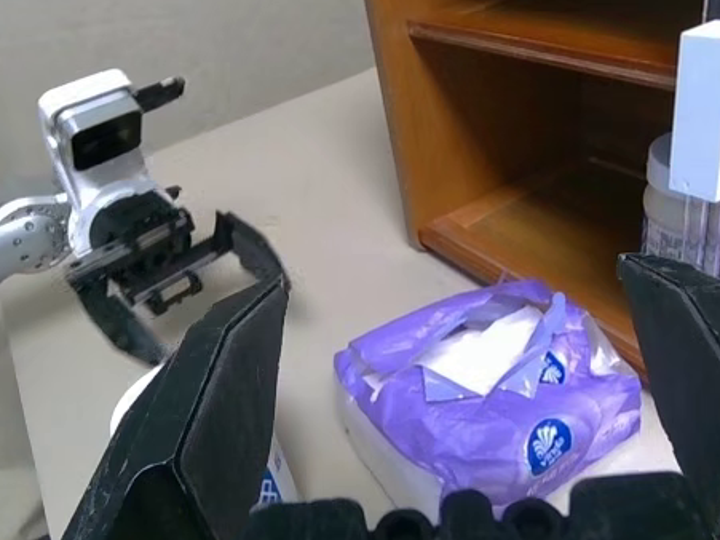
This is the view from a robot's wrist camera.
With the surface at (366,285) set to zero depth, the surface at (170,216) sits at -75 mm.
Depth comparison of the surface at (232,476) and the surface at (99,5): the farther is the surface at (99,5).
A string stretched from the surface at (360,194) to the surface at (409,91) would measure 174 mm.
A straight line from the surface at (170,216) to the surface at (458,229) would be 185 mm long.
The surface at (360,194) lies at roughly 544 mm from the camera.
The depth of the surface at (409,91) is 378 mm.
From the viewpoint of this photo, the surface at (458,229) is 416 mm away.
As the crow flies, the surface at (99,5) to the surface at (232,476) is 813 mm.
